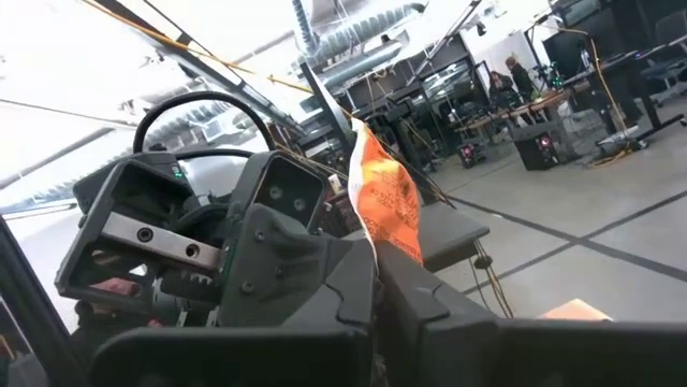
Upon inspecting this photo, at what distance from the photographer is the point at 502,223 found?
11.436ft

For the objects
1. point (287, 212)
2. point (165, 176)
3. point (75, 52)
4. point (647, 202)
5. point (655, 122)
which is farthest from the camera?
point (655, 122)

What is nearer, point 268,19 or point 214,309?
point 214,309

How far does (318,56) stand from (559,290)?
147.20 inches

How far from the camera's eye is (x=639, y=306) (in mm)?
1715

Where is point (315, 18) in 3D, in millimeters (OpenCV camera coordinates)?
(-286, -1993, 3902)

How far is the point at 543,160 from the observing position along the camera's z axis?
440.8cm

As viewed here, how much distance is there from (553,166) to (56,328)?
16.457ft

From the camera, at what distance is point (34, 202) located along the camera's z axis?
12.992 ft

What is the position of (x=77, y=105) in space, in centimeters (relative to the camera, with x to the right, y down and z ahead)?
(-275.0, -94.0, 360.0)

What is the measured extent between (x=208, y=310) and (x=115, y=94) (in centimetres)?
445.5

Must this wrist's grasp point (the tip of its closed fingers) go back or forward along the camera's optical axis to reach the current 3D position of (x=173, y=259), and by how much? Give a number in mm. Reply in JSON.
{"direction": "forward", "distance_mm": 37}

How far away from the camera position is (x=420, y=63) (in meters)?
5.395

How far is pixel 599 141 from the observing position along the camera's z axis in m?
4.017

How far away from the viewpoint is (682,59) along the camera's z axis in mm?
3844

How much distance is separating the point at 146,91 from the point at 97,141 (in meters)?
0.851

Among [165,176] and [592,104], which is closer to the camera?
[165,176]

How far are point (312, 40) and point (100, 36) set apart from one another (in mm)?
2157

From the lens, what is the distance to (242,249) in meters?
0.152

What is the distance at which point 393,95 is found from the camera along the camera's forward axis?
217.06 inches

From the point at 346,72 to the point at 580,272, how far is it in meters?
4.137

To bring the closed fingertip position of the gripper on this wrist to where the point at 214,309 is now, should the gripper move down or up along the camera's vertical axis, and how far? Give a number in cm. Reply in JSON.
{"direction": "down", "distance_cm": 3.3}

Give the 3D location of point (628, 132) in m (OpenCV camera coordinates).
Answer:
(3.190, -0.696, 3.802)

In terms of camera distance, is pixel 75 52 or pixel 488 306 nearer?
pixel 488 306

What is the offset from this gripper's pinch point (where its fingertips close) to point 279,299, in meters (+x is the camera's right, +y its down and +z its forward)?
(-0.036, 0.026, 0.039)

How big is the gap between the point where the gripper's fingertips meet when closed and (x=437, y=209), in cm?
108.0

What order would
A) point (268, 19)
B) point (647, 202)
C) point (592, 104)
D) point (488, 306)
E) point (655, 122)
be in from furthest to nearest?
point (592, 104)
point (655, 122)
point (268, 19)
point (647, 202)
point (488, 306)
